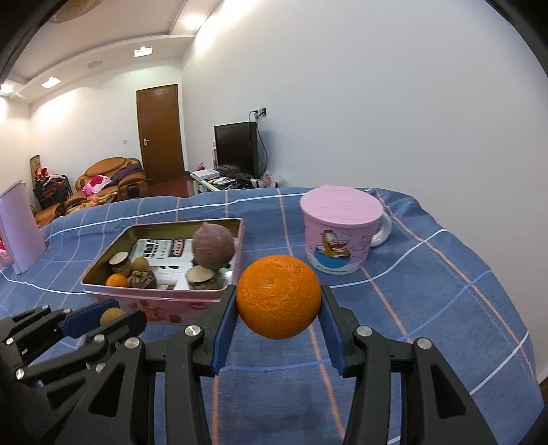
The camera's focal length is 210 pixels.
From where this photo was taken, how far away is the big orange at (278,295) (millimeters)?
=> approximately 94 mm
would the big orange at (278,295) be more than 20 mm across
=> yes
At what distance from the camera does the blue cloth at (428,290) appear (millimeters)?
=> approximately 179 mm
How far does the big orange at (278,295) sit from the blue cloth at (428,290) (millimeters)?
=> approximately 188 mm
